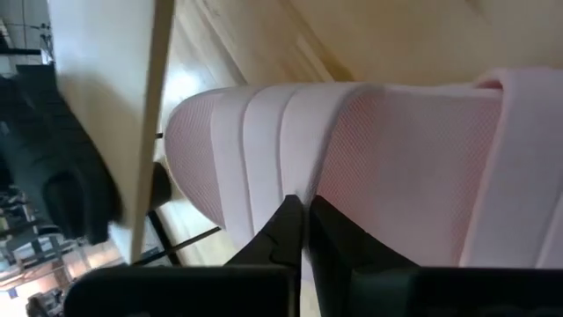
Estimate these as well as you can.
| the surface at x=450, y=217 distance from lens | 11.5 cm. |
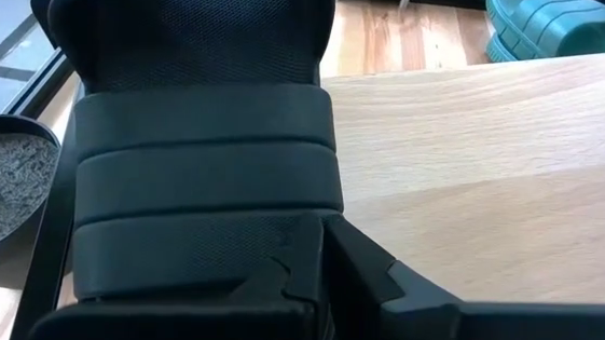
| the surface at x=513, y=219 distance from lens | 14.5 cm. |
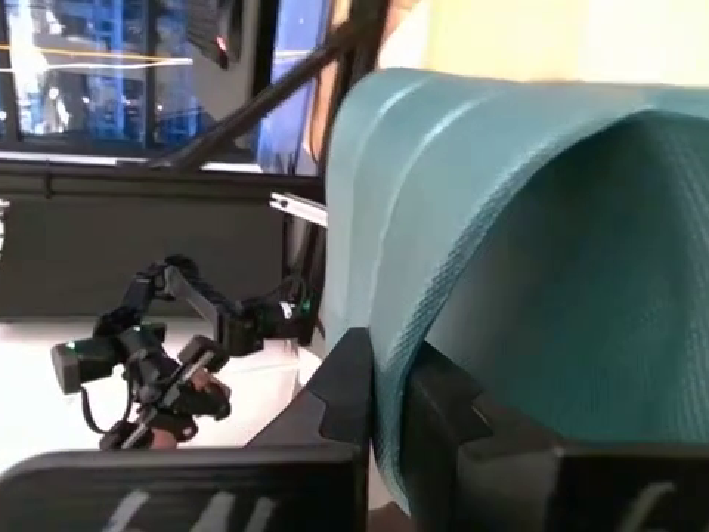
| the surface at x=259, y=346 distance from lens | 77.4 cm. |
